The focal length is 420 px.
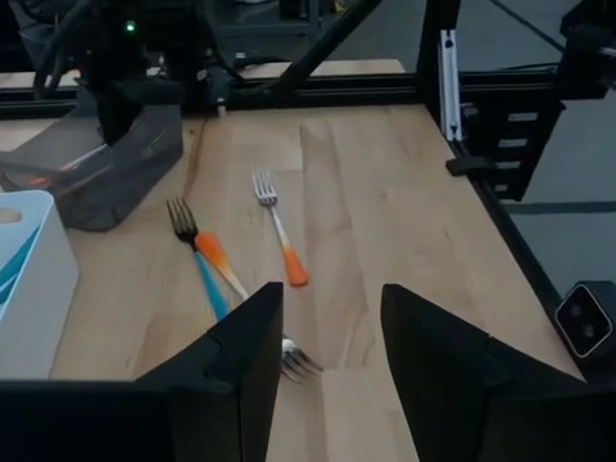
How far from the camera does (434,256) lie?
0.405 m

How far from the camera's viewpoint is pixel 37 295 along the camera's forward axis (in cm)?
29.8

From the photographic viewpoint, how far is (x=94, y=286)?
14.71 inches

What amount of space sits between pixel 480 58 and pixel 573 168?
136.1cm

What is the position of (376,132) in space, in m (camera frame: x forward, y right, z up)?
(0.582, 0.095, 0.137)

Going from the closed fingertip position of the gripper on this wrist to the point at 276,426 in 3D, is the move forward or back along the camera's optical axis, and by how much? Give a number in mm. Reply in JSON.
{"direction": "forward", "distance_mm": 174}

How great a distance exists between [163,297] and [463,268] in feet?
0.912

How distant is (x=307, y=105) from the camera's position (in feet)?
2.092

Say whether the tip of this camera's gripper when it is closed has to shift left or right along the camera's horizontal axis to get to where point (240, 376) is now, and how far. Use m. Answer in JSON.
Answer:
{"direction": "left", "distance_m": 0.018}

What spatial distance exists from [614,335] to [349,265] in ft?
0.680

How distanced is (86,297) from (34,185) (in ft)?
0.389

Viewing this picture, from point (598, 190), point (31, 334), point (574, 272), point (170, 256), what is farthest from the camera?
point (598, 190)

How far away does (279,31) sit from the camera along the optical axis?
9.695 ft

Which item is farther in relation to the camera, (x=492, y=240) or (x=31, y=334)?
(x=492, y=240)

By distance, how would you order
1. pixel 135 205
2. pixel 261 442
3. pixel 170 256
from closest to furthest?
1. pixel 261 442
2. pixel 170 256
3. pixel 135 205

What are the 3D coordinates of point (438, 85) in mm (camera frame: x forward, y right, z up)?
(600, 187, 209)

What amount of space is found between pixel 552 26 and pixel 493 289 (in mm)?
3821

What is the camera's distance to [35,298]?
11.55 inches

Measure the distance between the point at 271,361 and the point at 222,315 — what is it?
27.8 centimetres

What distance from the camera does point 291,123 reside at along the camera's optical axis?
0.601 m

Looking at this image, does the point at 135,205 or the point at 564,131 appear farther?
the point at 564,131

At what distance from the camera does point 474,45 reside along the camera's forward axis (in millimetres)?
3040

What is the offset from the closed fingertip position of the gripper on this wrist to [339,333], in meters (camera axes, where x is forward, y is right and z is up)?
(0.231, 0.017, -0.064)

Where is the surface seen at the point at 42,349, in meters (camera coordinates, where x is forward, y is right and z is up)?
(0.301, -0.196, -0.088)

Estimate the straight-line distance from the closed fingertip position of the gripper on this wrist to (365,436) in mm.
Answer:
209

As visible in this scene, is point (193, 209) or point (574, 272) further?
point (574, 272)

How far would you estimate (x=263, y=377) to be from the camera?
0.253ft
